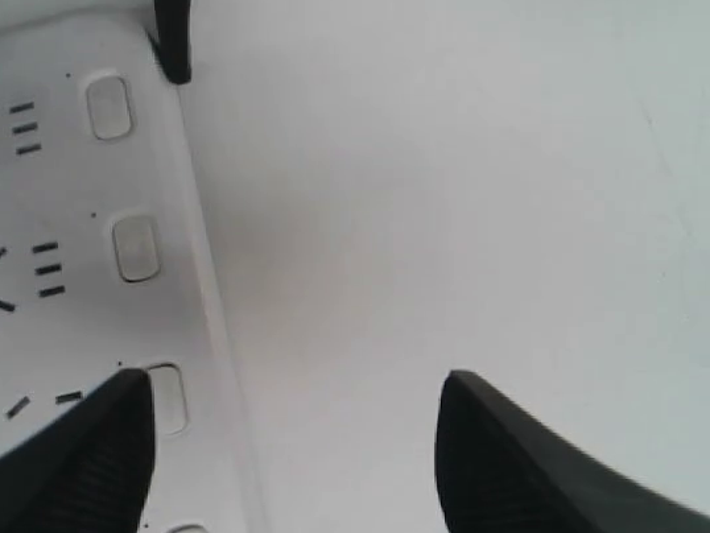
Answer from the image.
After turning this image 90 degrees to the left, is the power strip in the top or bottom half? Bottom
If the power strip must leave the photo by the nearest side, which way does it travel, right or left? Left
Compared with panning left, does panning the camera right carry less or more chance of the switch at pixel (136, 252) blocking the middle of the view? Less
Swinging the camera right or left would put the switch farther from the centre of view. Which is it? Right
